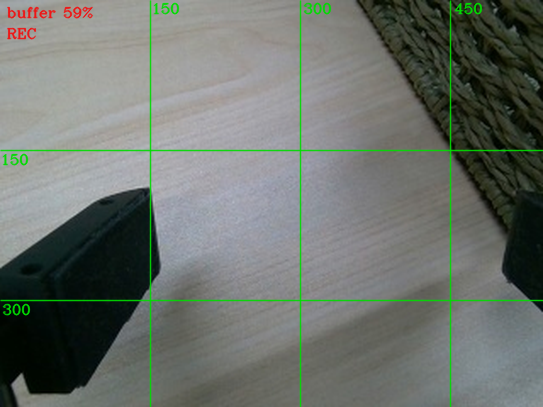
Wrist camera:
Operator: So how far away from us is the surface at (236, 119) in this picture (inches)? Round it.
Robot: approximately 5 in
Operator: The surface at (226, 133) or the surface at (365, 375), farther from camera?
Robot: the surface at (226, 133)
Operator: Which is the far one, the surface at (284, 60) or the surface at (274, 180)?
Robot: the surface at (284, 60)
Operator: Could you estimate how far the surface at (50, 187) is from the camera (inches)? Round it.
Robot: approximately 5 in
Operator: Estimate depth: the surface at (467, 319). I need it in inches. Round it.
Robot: approximately 4 in
